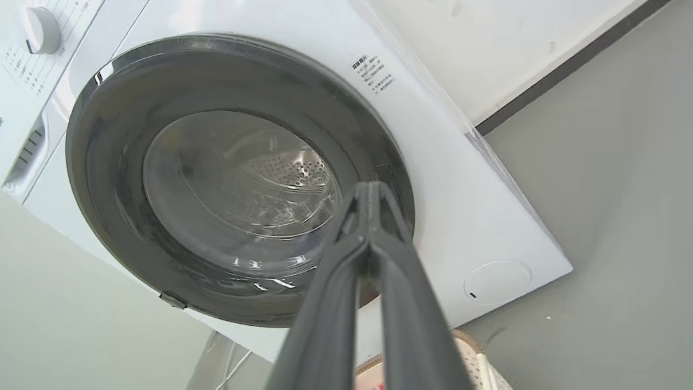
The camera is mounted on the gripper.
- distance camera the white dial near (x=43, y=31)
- approx. 385 mm
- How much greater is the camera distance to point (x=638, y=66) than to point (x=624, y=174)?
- approx. 129 mm
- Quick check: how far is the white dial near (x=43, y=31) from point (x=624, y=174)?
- approx. 947 mm
